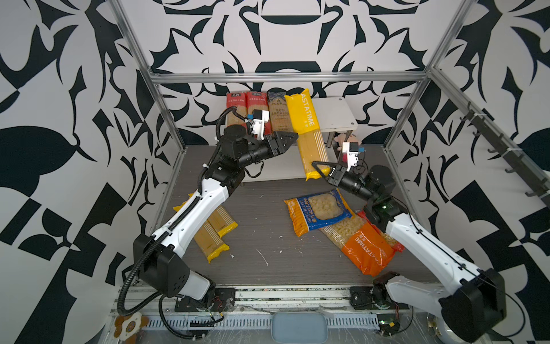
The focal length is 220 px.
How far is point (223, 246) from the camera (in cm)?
85.5
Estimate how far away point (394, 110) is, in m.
1.119
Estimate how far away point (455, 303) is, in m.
0.412
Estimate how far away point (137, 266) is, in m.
0.439
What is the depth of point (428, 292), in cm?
51.8
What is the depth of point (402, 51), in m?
0.892
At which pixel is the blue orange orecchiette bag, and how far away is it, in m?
(307, 213), 0.915 m
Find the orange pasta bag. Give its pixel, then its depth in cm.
(364, 245), 84.8 cm
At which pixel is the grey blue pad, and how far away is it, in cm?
(286, 326), 68.0 cm
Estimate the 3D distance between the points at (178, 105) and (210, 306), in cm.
89.0
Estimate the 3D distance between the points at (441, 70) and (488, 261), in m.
0.732
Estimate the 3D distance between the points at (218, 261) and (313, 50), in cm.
92.2
